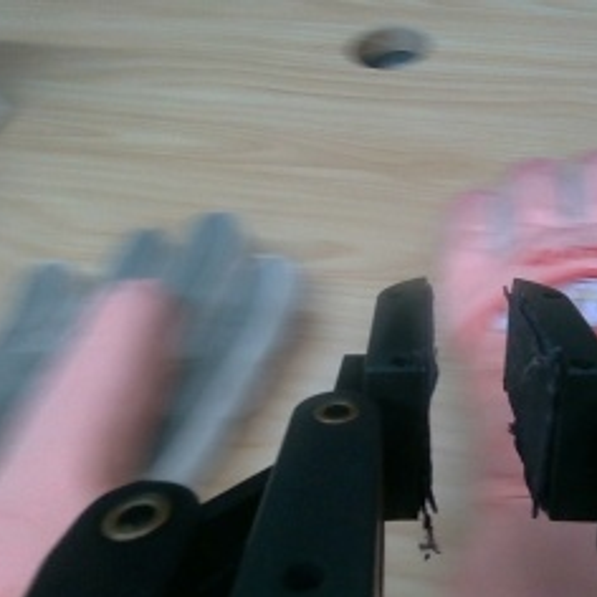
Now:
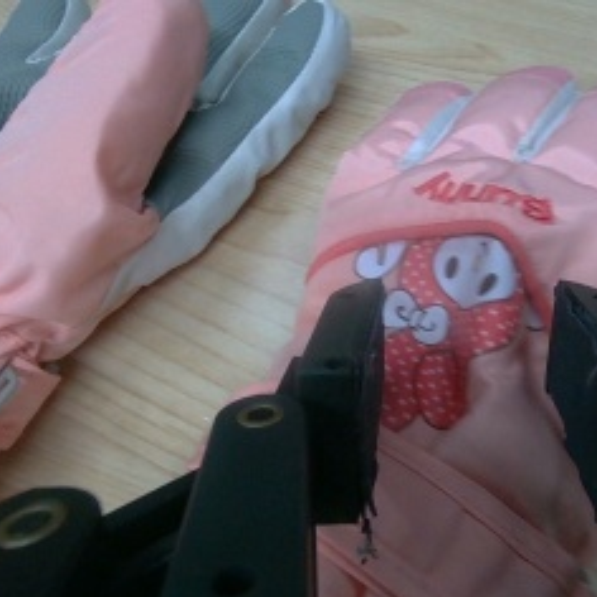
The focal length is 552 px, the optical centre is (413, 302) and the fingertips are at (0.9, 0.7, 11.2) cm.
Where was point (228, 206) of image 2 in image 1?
[219, 454]
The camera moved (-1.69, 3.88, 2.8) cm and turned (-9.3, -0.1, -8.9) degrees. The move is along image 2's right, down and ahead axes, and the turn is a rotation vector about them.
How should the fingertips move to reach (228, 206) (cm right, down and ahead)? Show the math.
Match in image 1: (219, 454)
Lens distortion: small
Without the rotation = (219, 454) rotated by (9.3, 0.1, 8.9) degrees = (211, 331)
Parallax in y = 331 - 206 = 125 px
Pixels from centre = 331 - 302 = 29 px
Depth = (focal length * move down - pixels from centre * move ahead) / parallax = (552 * 3.88 - 29 * 2.8) / 125 = (2141.76 - 81.2) / 125 = 2060.56 / 125 = 16.5 cm
Right of the camera = (x - centre x) * depth / focal length = (228 - 413) * 16.5 / 552 = -5.5 cm
Down from the camera = (y - centre y) * depth / focal length = (206 - 302) * 16.5 / 552 = -2.9 cm
From the fingertips = (right, down, depth) - fingertips = (-5.5, -2.9, 16.5) - (0.9, 0.7, 11.2) = (-6.4, -3.6, 5.3) cm
Between the fingers? no
